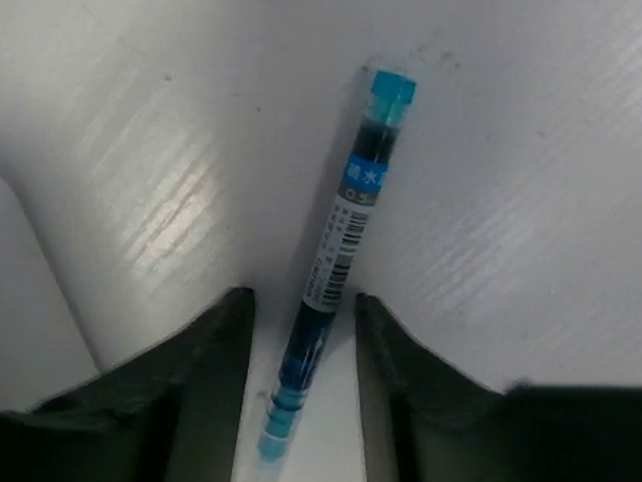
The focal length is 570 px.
Q1. What's the depth to the desk at (583, 35)? Use centimeters. Roughly is fine.
A1. 12 cm, roughly.

Q2. Report the depth value at the blue pen at (338, 268). Use centimeters. Roughly is fine.
A2. I'd estimate 14 cm.

Q3. Guess how far the point at (636, 55) is from the lens. Use centimeters. Roughly is fine.
A3. Depth: 13 cm.

Q4. Who is nearer to the camera, the point at (228, 436) or the point at (179, 206)?
A4. The point at (228, 436).

Q5. Between the desk at (583, 35) and the blue pen at (338, 268), what's the distance? Use centimeters. Roughly is fine.
A5. Approximately 8 cm.

Q6. Next, the distance between the point at (256, 102) and the point at (228, 436). Use centimeters. Roughly is fine.
A6. It's about 7 cm.

Q7. What's the z-distance of the point at (256, 102) from the camera? Use centimeters. Roughly is fine.
A7. I'd say 13 cm.

Q8. I want to know how far the point at (405, 233) is from the camera. Use centimeters. Roughly is fine.
A8. It's 14 cm away.

